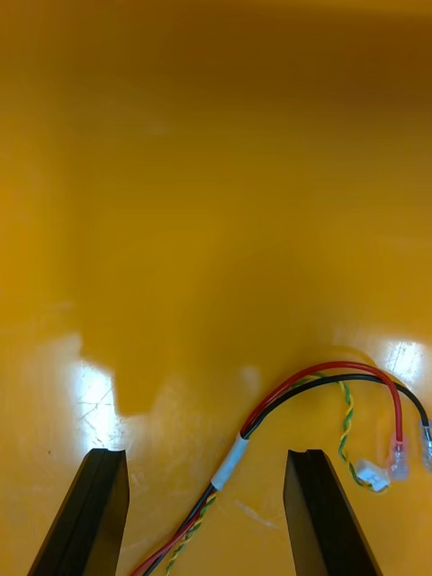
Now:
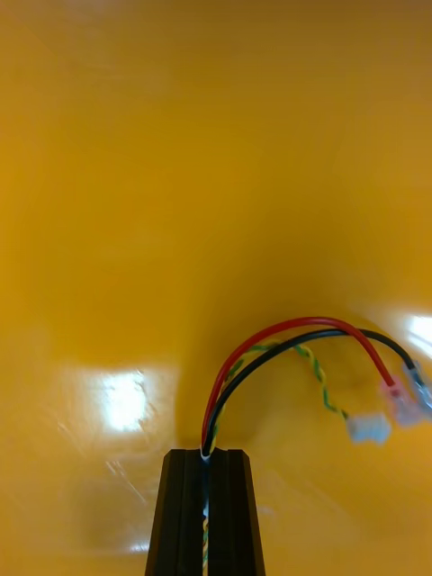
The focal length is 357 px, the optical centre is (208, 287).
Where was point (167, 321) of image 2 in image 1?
[203, 351]
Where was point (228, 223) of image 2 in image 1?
[261, 275]
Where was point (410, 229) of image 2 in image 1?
[401, 287]
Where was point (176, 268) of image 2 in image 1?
[216, 308]
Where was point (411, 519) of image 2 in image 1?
[396, 537]
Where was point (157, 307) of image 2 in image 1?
[196, 339]
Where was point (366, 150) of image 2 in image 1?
[370, 226]
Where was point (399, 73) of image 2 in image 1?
[395, 173]
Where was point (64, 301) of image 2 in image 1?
[119, 331]
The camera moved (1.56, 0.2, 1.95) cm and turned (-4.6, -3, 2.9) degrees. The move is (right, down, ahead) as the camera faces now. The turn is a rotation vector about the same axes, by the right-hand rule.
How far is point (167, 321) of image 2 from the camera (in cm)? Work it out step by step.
Same point in image 1: (203, 351)
Lens distortion: small
Corrected for the turn = (203, 351) rotated by (4.6, 3, -2.9) degrees = (224, 322)
Parallax in x = 224 - 167 = 57 px
Pixels from centre = 224 - 208 = 16 px
Depth = (focal length * move right - pixels from centre * move ahead) / parallax = (357 * 1.56 - 16 * 1.95) / 57 = (556.92 - 31.2) / 57 = 525.72 / 57 = 9.2 cm
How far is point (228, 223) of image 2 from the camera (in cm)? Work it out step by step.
Same point in image 1: (261, 275)
Lens distortion: small
Corrected for the turn = (261, 275) rotated by (4.6, 3, -2.9) degrees = (279, 243)
Parallax in x = 279 - 228 = 51 px
Pixels from centre = 279 - 208 = 71 px
Depth = (focal length * move right - pixels from centre * move ahead) / parallax = (357 * 1.56 - 71 * 1.95) / 51 = (556.92 - 138.45) / 51 = 418.47 / 51 = 8.2 cm
